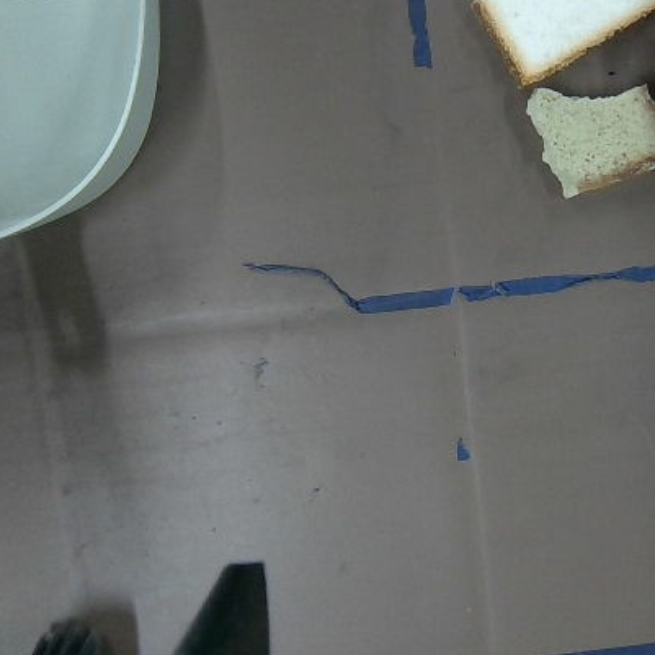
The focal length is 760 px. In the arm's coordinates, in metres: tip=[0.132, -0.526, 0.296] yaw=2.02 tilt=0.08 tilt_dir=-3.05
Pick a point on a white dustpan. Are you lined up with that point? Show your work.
White dustpan: pixel (35, 40)
Spot straight below the gripper: (447, 384)
Error right in the picture: about -0.232 m
Error up in the picture: about 0.206 m
Picture right, in the arm's axes = (cos(yaw), sin(yaw)) = (cos(2.02), sin(2.02)) = (-0.434, 0.901)
Picture up, in the arm's axes = (-sin(yaw), cos(yaw)) = (-0.901, -0.434)
Move = error right * picture right + error up * picture up = -0.232 * (-0.434, 0.901) + 0.206 * (-0.901, -0.434) = (-0.085, -0.298) m
Target = tip + move = (0.132, -0.526) + (-0.085, -0.298) = (0.047, -0.824) m
Length of the move = sqrt((-0.085)^2 + (-0.298)^2) = 0.310 m
Lined up (within 0.02 m)? 0.310 >= 0.02, so no
